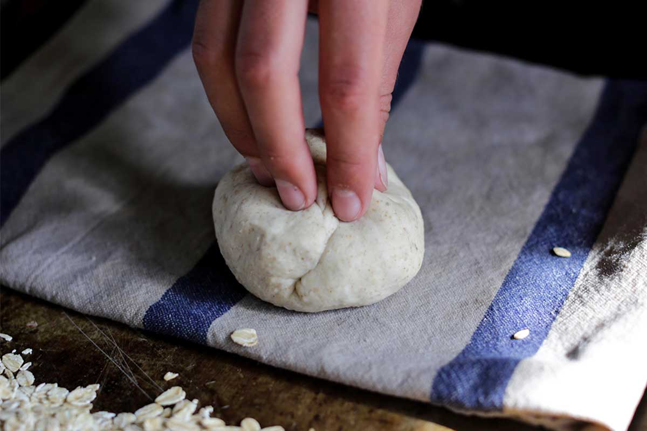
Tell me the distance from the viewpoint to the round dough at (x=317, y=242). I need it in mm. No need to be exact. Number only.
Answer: 314
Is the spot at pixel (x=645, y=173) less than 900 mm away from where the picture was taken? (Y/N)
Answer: Y
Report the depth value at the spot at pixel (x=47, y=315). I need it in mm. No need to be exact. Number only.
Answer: 339
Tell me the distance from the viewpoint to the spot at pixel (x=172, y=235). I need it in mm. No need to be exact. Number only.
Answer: 367
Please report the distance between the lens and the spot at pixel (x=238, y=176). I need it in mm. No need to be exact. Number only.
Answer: 337
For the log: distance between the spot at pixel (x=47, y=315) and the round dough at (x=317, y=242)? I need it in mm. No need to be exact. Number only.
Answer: 97
